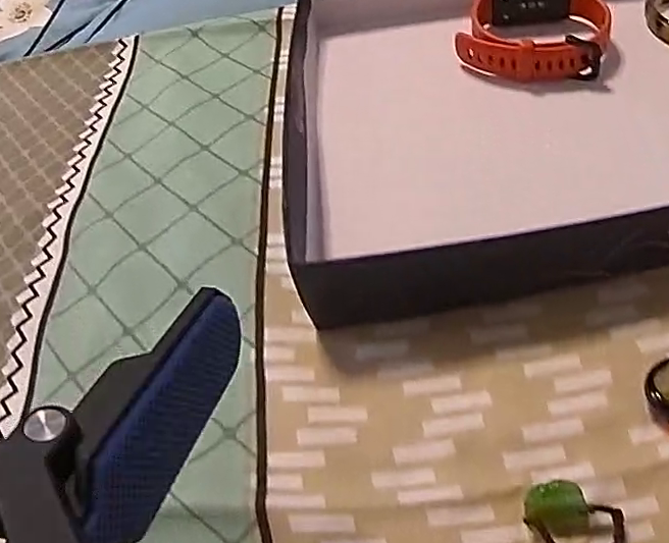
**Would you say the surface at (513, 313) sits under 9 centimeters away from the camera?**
no

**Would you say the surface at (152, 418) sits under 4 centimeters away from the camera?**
no

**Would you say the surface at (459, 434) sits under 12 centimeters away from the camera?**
no

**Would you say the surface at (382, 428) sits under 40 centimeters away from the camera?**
yes

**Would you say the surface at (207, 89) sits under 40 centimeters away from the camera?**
yes

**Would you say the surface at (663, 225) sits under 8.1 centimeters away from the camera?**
no

